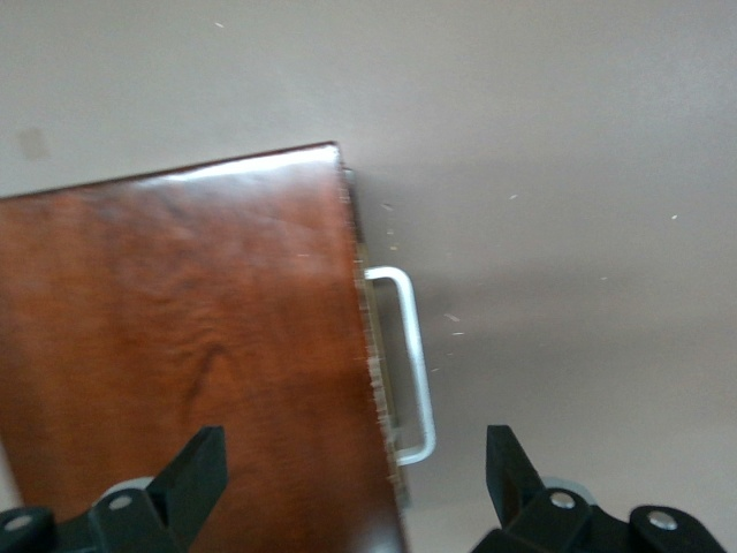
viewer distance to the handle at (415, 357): 35cm.
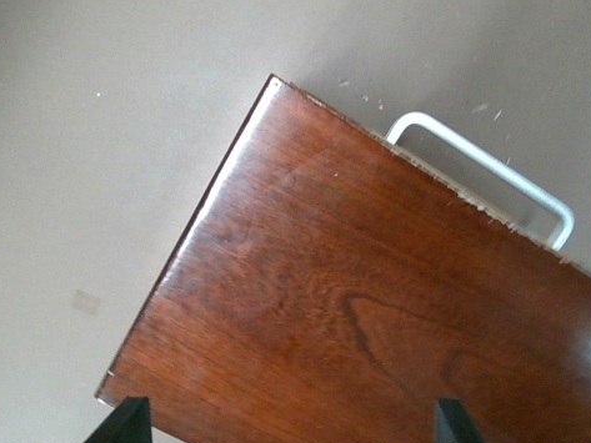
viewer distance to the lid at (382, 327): 33cm.
